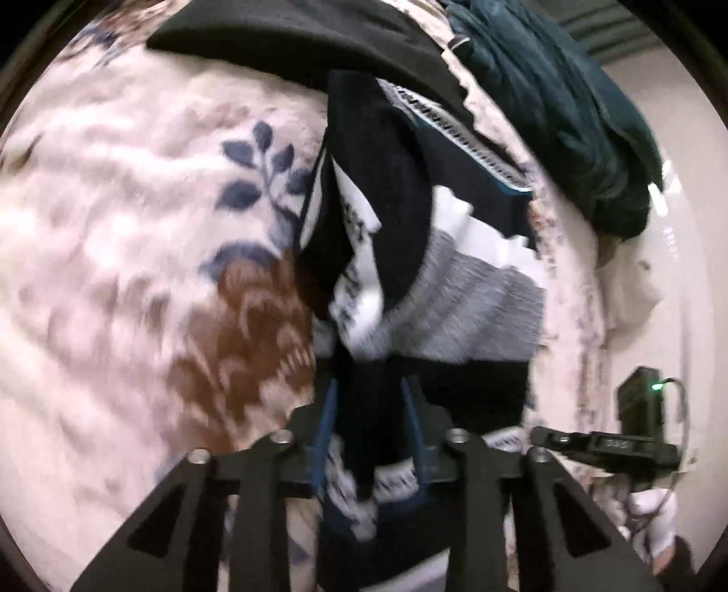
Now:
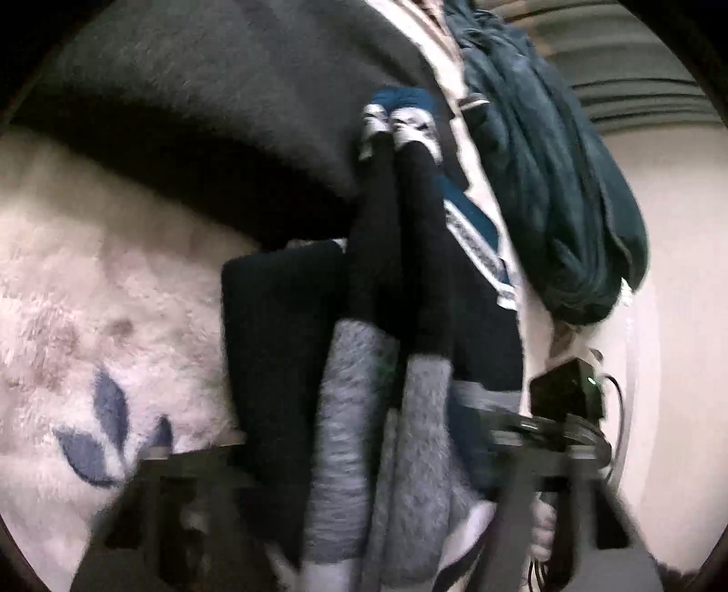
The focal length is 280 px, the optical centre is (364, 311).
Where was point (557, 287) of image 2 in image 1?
[574, 174]
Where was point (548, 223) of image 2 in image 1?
[549, 120]
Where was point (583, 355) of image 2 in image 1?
[629, 263]
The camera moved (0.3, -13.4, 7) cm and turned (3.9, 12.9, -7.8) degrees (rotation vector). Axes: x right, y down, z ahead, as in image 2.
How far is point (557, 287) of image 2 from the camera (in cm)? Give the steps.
Match in image 1: (574, 174)
Lens distortion: too large to triangulate
Estimated depth ≈ 37.9 cm
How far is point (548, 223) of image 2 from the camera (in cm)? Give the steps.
Match in image 1: (549, 120)
Lens distortion: too large to triangulate
Estimated depth ≈ 33.4 cm
